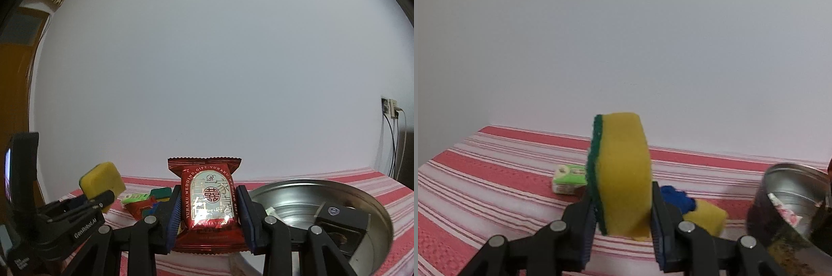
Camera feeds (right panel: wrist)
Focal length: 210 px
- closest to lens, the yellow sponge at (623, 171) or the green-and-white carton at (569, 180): The yellow sponge
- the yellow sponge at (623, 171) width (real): 1.2 inches
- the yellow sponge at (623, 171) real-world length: 2.7 inches
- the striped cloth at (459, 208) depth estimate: 7.9 inches
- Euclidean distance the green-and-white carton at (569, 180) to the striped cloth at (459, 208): 6.5 inches
